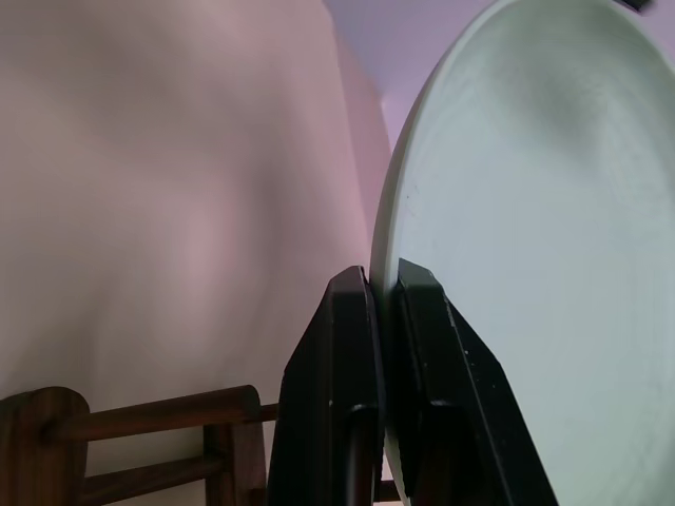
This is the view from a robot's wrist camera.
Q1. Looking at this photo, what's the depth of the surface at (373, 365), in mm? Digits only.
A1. 63

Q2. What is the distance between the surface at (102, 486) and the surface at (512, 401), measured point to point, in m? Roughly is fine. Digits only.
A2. 0.16

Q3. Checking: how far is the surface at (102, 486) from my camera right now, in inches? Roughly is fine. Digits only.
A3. 6

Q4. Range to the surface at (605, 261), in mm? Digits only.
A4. 159

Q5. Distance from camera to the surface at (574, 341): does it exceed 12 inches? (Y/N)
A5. N

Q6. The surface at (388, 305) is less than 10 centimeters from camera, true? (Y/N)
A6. Y

